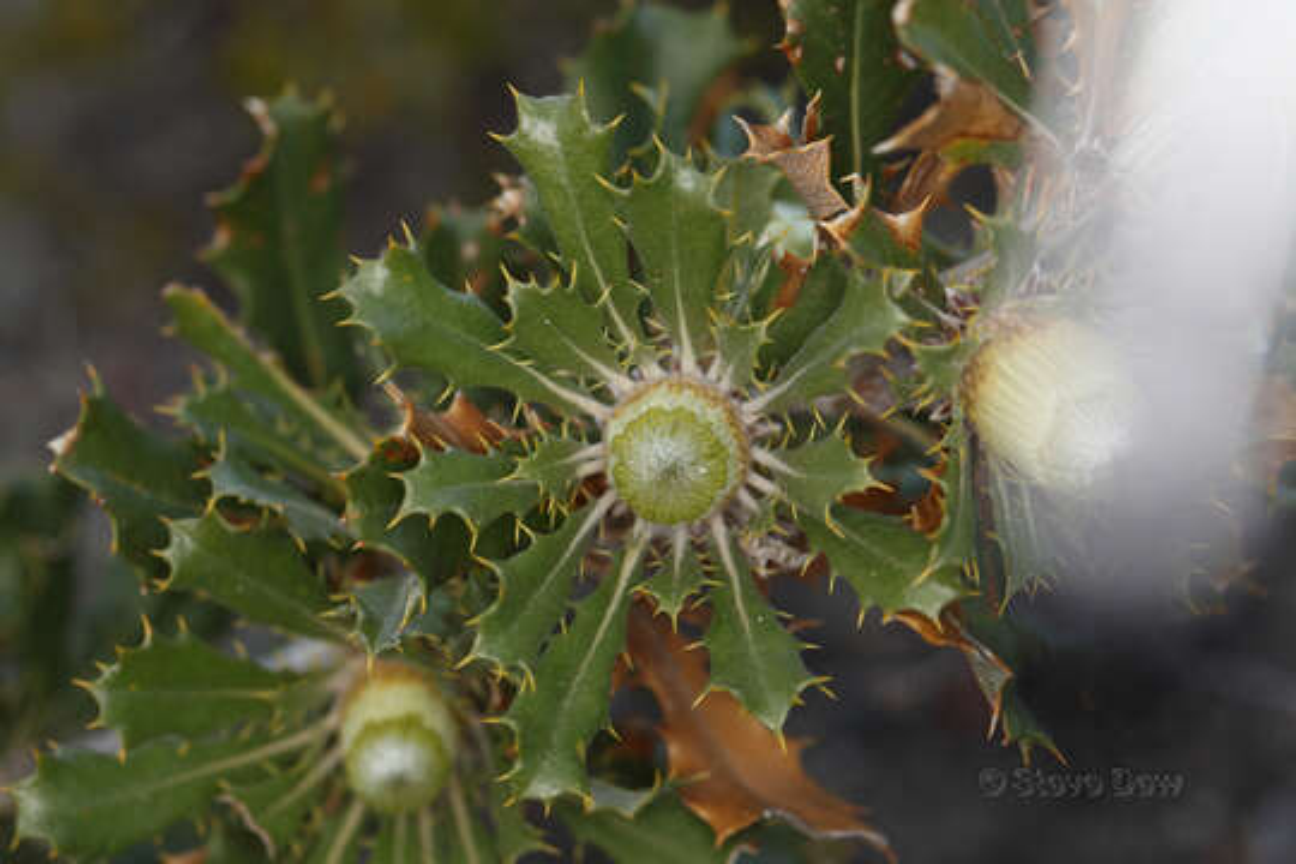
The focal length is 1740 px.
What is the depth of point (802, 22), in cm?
28.4
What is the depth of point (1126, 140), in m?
0.275
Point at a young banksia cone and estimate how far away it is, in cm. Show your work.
Position in the image: (1050, 402)
Edges: (990, 327), (1110, 469)
Size in the image = sqrt((1110 - 990)^2 + (469 - 327)^2) = 186 px
True size ≈ 2.8 cm
Distance from the camera = focal length * true size / size in the image = 1740 * 2.8 / 186 = 26.2 cm
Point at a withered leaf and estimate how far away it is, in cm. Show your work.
Position in the image: (730, 747)
Edges: (627, 639), (889, 860)
Size in the image = sqrt((889 - 627)^2 + (860 - 639)^2) = 343 px
True size ≈ 6.1 cm
Distance from the camera = focal length * true size / size in the image = 1740 * 6.1 / 343 = 30.9 cm
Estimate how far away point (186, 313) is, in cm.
34.0
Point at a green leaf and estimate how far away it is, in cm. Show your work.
Position in the image: (289, 238)
Edges: (279, 97), (301, 380)
Size in the image = sqrt((301 - 279)^2 + (380 - 97)^2) = 284 px
True size ≈ 5.9 cm
Distance from the camera = focal length * true size / size in the image = 1740 * 5.9 / 284 = 36.1 cm
